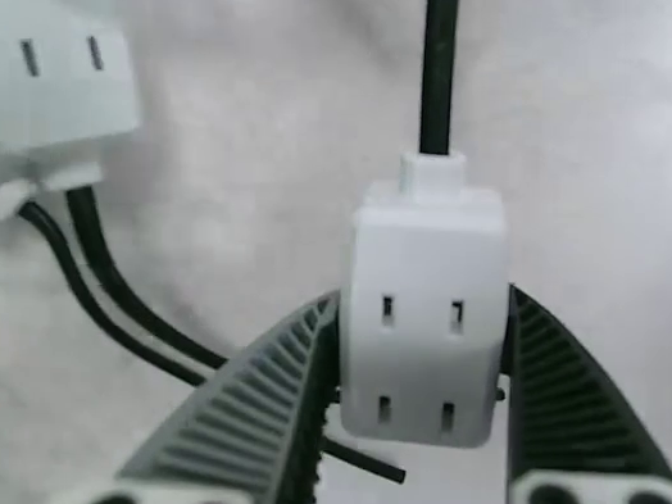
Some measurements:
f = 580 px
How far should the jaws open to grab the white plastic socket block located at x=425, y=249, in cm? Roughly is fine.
3
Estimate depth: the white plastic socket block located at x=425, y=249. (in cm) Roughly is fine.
11
